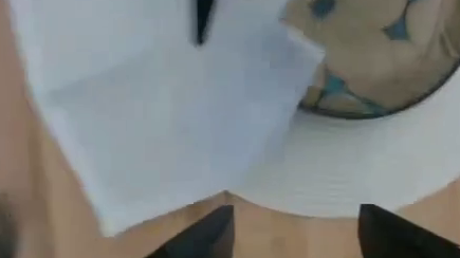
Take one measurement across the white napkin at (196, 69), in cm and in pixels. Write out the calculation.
Actual size ≈ 19.5 cm
Opposite edges: (36, 106), (309, 43)
Size in the image = √((309 − 36)² + (106 − 43)²) = 280 px
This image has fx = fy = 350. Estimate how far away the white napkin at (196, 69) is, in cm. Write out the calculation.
Distance = focal length × actual size ÷ size in the image = 350 × 19.5 ÷ 280 = 24.4 cm
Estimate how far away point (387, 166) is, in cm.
27.3
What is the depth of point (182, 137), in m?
0.247
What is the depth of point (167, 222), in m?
0.247
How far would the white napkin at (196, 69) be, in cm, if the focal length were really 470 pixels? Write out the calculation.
Distance = focal length × actual size ÷ size in the image = 470 × 19.5 ÷ 280 = 32.7 cm
